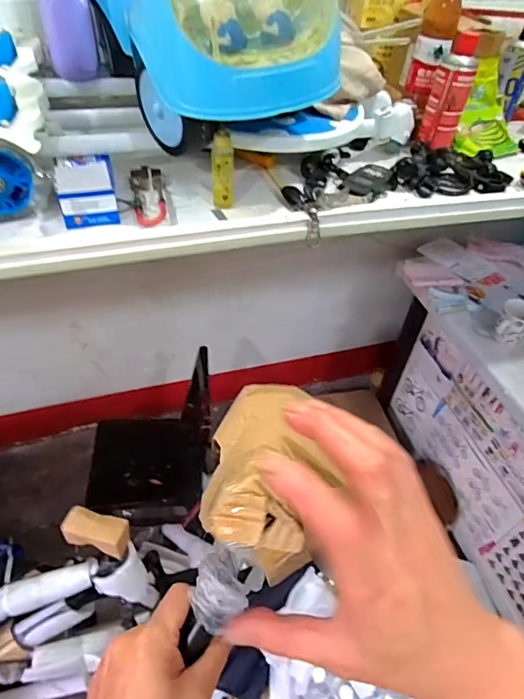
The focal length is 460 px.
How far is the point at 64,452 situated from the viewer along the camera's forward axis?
5.464ft

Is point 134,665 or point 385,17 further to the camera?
point 385,17

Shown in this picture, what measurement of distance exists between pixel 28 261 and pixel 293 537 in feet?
1.765

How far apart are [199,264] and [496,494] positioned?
119.1 cm

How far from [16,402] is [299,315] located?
1.041 m

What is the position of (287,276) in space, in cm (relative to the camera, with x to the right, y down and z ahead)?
(9.2, -26.4, 165.5)

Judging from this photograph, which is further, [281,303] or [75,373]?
[281,303]

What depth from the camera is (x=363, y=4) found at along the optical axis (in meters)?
0.933

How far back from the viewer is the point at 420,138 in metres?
0.856

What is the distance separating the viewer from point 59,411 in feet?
5.499

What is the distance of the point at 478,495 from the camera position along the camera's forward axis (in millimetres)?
1428

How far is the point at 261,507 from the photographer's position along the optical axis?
8.85 inches

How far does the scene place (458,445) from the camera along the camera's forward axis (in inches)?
58.18

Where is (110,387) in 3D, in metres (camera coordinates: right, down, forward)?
(-0.532, 0.133, 1.605)

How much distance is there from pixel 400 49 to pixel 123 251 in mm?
763

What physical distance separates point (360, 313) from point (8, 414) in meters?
1.289

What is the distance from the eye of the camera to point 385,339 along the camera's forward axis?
167.9 cm

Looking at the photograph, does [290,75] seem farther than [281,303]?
No

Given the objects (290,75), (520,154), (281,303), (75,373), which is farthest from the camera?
(281,303)

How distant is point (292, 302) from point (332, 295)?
5.91 inches

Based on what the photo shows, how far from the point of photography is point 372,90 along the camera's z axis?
2.641 feet

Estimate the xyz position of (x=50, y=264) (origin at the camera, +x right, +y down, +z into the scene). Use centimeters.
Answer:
(-28.8, -11.5, 62.2)

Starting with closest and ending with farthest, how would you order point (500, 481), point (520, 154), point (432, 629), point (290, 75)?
point (432, 629) → point (290, 75) → point (520, 154) → point (500, 481)
